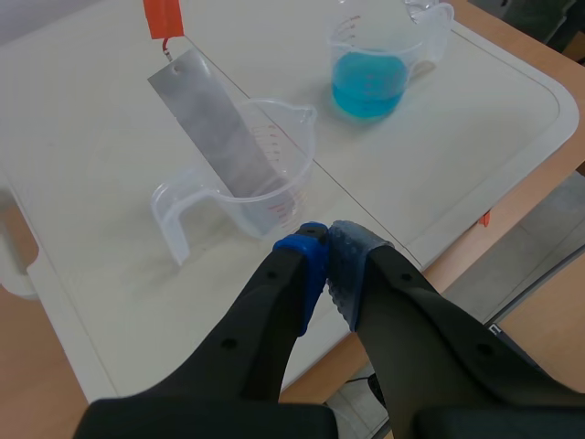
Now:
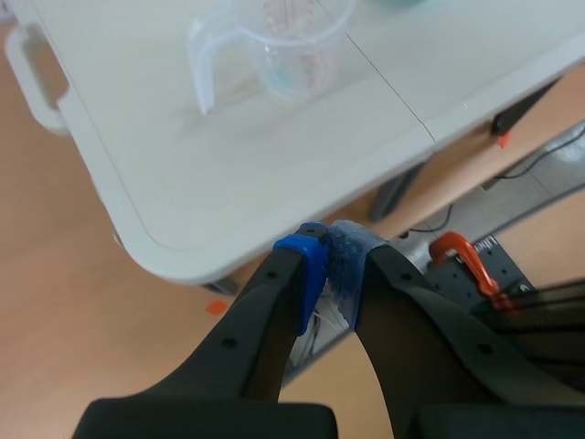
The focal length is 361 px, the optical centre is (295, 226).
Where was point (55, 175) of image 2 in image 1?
[33, 313]
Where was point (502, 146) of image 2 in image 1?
[485, 225]
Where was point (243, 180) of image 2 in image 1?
hidden
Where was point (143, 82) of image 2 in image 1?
[115, 236]
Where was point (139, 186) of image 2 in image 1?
[115, 355]
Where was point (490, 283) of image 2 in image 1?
hidden
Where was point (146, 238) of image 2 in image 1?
hidden
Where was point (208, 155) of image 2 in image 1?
[187, 309]
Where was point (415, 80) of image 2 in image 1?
[389, 201]
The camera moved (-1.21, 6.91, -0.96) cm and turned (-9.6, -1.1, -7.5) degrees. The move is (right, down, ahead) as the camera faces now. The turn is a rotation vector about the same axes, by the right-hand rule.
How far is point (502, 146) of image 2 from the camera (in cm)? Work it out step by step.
In image 1: (485, 225)
Lens distortion: small
Without the rotation = (485, 225) rotated by (9.6, 1.1, 7.5) degrees = (498, 190)
Shift in y = 190 - 146 = 44 px
Pixels from centre = 190 - 226 = -36 px
Depth = (focal length * move down - pixels from centre * move ahead) / shift = (361 * 6.91 - (-36) * (-0.96)) / 44 = (2494.51 - 34.56) / 44 = 2459.95 / 44 = 55.9 cm
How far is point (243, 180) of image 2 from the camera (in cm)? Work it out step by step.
In image 1: hidden, so can't triangulate
Depth: about 30.7 cm
